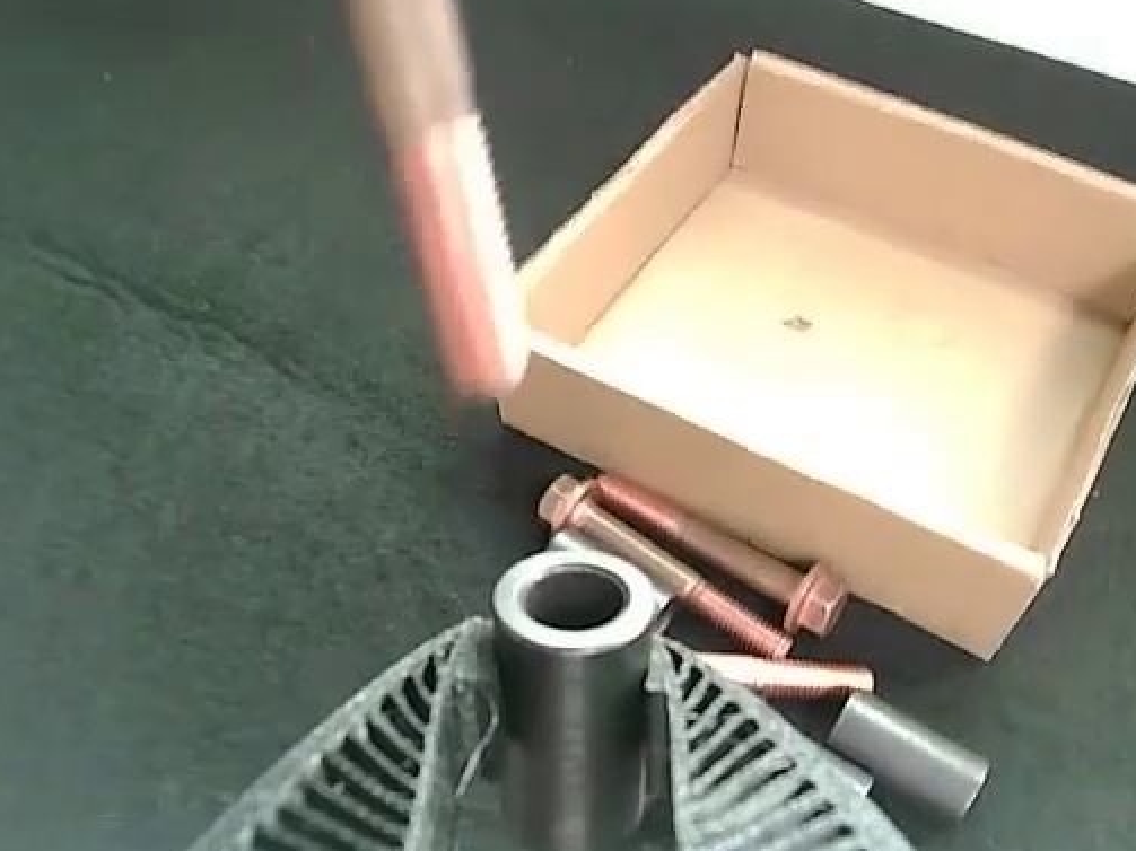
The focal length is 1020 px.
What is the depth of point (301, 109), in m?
0.408
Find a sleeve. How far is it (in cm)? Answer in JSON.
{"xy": [909, 755], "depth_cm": 22.6}
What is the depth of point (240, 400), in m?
0.313
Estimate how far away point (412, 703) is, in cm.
11.4
